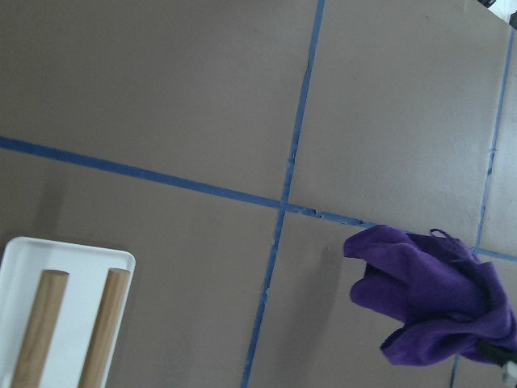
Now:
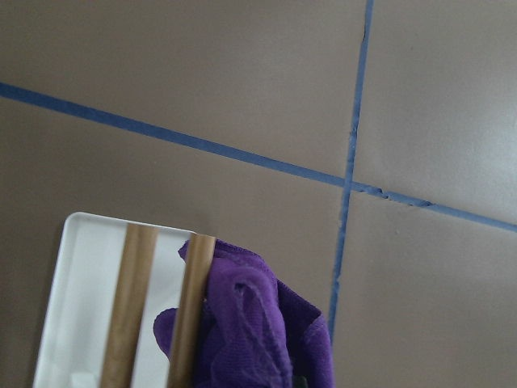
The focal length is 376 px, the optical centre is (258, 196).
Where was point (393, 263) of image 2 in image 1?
[323, 276]
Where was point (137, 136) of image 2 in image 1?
[79, 165]
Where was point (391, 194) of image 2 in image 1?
[325, 214]
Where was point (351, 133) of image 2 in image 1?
[289, 160]
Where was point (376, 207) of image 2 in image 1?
[309, 226]
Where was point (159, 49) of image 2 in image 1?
[103, 84]
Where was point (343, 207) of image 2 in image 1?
[277, 227]
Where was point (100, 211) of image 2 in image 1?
[42, 234]
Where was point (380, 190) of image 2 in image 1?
[314, 211]
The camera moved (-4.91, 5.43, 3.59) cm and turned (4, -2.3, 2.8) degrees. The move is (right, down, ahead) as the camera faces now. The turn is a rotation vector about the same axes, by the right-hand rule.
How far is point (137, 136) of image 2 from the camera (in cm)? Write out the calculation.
Match in image 1: (79, 165)
Lens distortion: small
Corrected for the turn = (79, 165) rotated by (-4, 2.3, -2.8) degrees = (97, 200)
Parallax in y = 200 - 136 = 64 px
Pixels from centre = 200 - 196 = 4 px
Depth = (focal length × move down - pixels from centre × move ahead) / parallax = (376 × 5.43 - 4 × 3.59) / 64 = (2041.68 - 14.36) / 64 = 2027.32 / 64 = 31.7 cm
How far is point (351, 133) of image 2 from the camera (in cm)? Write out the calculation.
Match in image 1: (289, 160)
Lens distortion: small
Corrected for the turn = (289, 160) rotated by (-4, 2.3, -2.8) degrees = (303, 184)
Parallax in y = 184 - 133 = 51 px
Pixels from centre = 184 - 196 = -12 px
Depth = (focal length × move down - pixels from centre × move ahead) / parallax = (376 × 5.43 - (-12) × 3.59) / 51 = (2041.68 - (-43.08)) / 51 = 2084.76 / 51 = 40.9 cm
